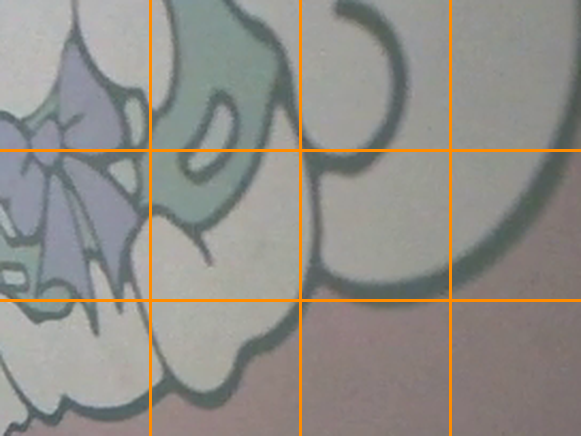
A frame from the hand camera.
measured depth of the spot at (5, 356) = 71 mm
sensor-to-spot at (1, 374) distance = 72 mm
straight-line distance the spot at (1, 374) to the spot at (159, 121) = 33 mm
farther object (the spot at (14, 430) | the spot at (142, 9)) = The spot at (14, 430)
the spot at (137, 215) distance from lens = 53 mm
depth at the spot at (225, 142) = 46 mm
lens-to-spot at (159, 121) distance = 50 mm
